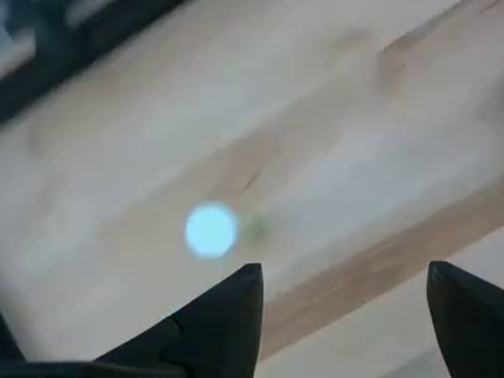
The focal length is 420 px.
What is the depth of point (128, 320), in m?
0.274
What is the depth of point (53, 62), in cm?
27.1
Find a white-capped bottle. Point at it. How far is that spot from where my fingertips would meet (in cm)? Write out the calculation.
Where the fingertips would meet: at (345, 282), depth: about 11.0 cm
White-capped bottle: at (213, 231), depth: about 20.2 cm
Forward = object depth - fingertip depth = 20.2 - 11.0 = 9.2 cm
Right of the fingertips: about -5.5 cm
Down from the fingertips: about -0.8 cm
Distance = sqrt(forward^2 + right^2 + down^2) = sqrt(9.2^2 + (-5.5)^2 + (-0.8)^2) = 10.7 cm
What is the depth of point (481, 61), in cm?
24.7
